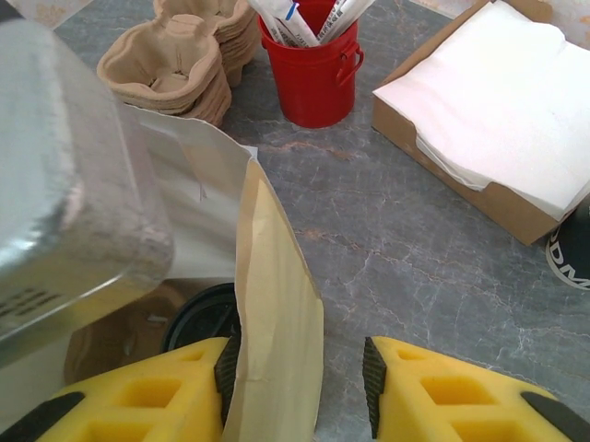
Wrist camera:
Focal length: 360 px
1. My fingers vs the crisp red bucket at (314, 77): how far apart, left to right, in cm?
Around 1.5cm to the right.
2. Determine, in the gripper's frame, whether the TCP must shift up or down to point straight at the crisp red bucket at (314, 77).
Move up.
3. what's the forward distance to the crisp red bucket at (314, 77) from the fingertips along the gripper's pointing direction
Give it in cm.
30.6cm in the pointing direction.
